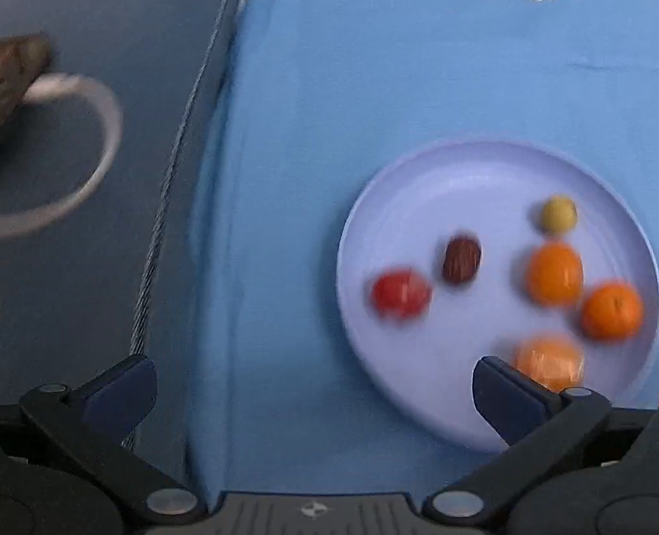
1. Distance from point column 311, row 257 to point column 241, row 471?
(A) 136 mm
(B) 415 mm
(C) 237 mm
A
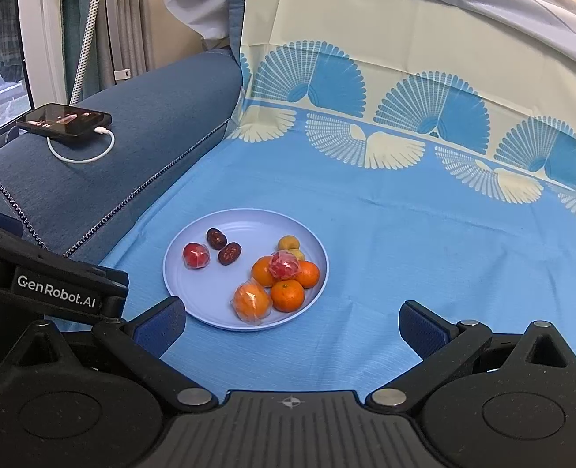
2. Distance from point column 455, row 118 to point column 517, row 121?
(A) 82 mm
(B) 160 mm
B
